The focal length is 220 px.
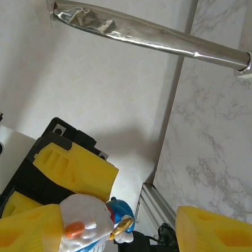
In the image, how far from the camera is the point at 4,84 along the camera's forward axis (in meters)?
0.626

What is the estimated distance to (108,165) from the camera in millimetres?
130

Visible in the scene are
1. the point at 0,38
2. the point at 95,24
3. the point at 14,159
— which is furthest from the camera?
the point at 0,38

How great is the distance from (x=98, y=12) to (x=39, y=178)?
201 mm

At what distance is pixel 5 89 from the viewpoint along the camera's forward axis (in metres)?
0.629

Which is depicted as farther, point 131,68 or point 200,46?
point 131,68

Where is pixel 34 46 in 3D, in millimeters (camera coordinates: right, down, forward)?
(-262, -229, 628)

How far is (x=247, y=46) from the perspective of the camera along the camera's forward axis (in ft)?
1.073

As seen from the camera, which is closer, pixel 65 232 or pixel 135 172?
pixel 65 232

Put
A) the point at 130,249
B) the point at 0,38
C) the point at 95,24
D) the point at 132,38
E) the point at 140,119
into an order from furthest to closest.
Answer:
the point at 140,119
the point at 0,38
the point at 130,249
the point at 132,38
the point at 95,24

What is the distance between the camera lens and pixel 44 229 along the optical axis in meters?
0.072

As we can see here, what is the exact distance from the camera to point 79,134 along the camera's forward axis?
0.191 metres

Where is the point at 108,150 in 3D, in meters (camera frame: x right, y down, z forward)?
(-0.060, 0.080, 0.739)

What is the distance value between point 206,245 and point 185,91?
589 mm

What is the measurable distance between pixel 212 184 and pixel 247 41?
0.866 feet

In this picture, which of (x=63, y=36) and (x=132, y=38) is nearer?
(x=132, y=38)

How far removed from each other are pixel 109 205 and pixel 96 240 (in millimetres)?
20

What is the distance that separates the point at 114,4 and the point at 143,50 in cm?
15.9

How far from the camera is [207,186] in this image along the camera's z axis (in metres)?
0.455

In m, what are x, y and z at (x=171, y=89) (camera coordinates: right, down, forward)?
(0.152, -0.124, 0.755)

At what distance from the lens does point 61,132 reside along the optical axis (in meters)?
0.186

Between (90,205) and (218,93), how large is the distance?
44.7 centimetres

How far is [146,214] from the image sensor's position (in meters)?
0.717
